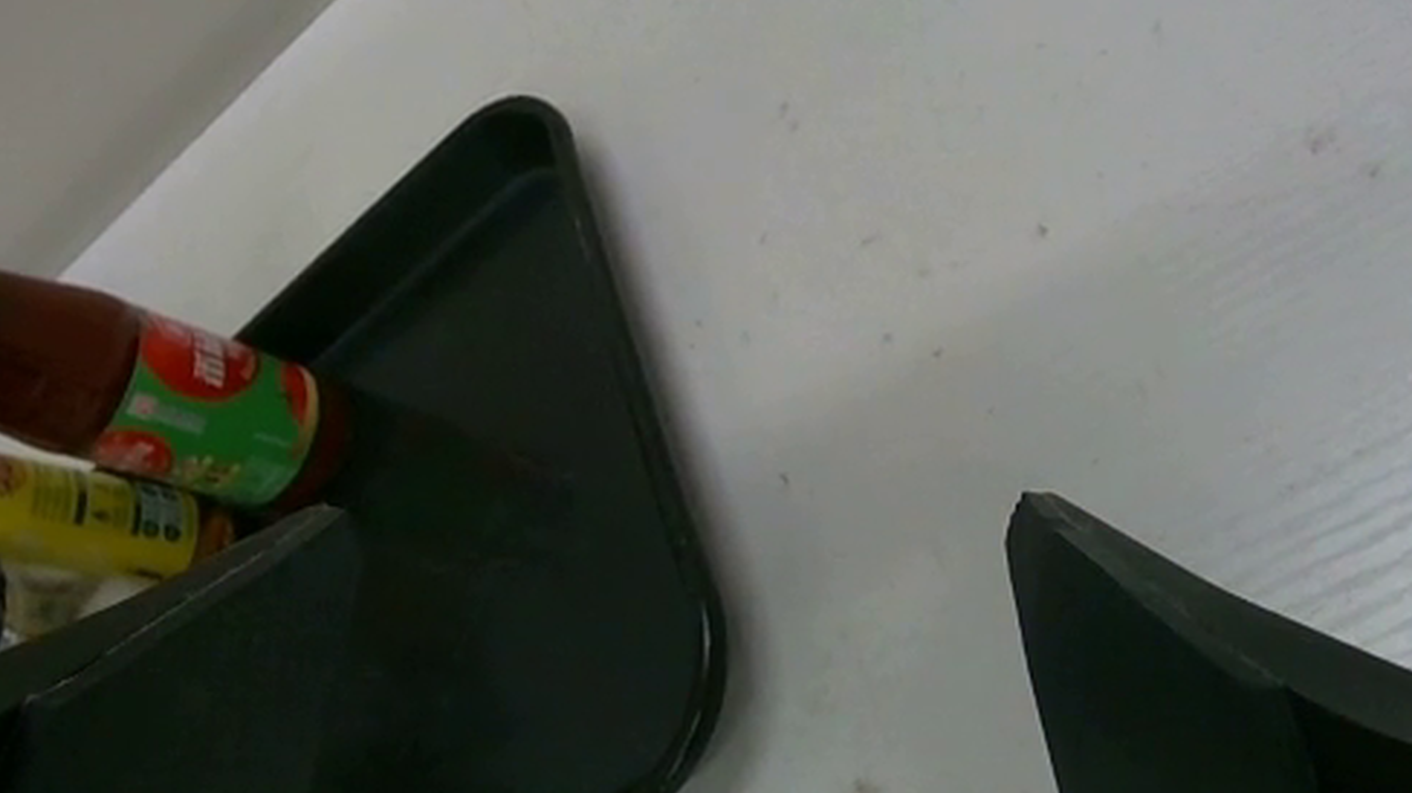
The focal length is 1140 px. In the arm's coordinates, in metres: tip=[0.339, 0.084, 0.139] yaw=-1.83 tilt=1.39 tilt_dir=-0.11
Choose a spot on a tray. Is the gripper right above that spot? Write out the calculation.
Tray: at (542, 484)
Spot straight below the gripper: (1054, 675)
Error right in the picture ≈ -0.146 m
Error up in the picture ≈ 0.075 m
Picture right, in the arm's axes = (cos(yaw), sin(yaw)) = (cos(-1.83), sin(-1.83)) = (-0.256, -0.967)
Picture up, in the arm's axes = (-sin(yaw), cos(yaw)) = (0.967, -0.256)
Move = error right × picture right + error up × picture up = -0.146 × (-0.256, -0.967) + 0.075 × (0.967, -0.256) = (0.110, 0.122) m
New position = tip + move = (0.339, 0.084) + (0.110, 0.122) = (0.449, 0.206) m
Distance to move = √(0.110² + 0.122²) = 0.164 m
Lined up (within 0.02 m)? 0.164 ≥ 0.02, so no
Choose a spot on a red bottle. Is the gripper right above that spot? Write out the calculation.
Red bottle: at (79, 369)
Spot straight below the gripper: (1054, 675)
Error right in the picture ≈ -0.242 m
Error up in the picture ≈ 0.105 m
Picture right, in the arm's axes = (cos(yaw), sin(yaw)) = (cos(-1.83), sin(-1.83)) = (-0.256, -0.967)
Picture up, in the arm's axes = (-sin(yaw), cos(yaw)) = (0.967, -0.256)
Move = error right × picture right + error up × picture up = -0.242 × (-0.256, -0.967) + 0.105 × (0.967, -0.256) = (0.163, 0.207) m
New position = tip + move = (0.339, 0.084) + (0.163, 0.207) = (0.502, 0.291) m
Distance to move = √(0.163² + 0.207²) = 0.263 m
Lined up (within 0.02 m)? 0.263 ≥ 0.02, so no
